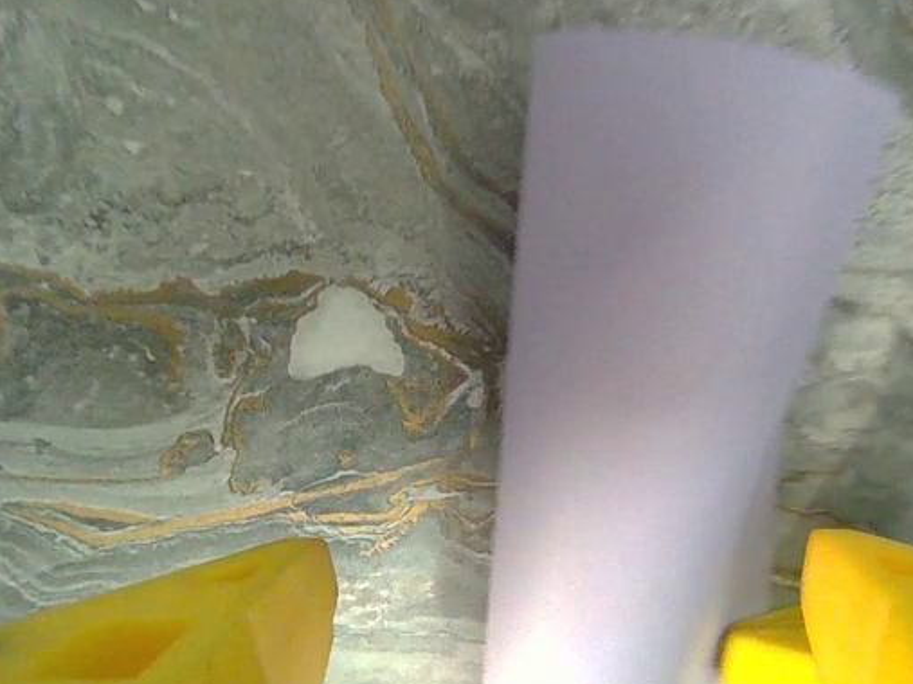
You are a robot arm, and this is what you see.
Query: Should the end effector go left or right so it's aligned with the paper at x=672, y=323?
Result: right
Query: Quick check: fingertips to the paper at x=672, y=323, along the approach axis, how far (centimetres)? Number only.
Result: 7.3
